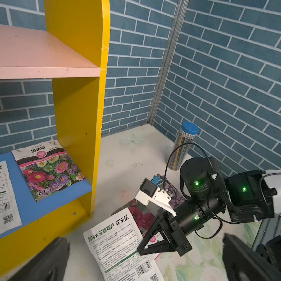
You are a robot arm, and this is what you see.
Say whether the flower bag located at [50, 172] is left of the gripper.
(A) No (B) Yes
B
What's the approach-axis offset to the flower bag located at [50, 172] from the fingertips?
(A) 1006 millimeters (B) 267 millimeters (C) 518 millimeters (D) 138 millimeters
B
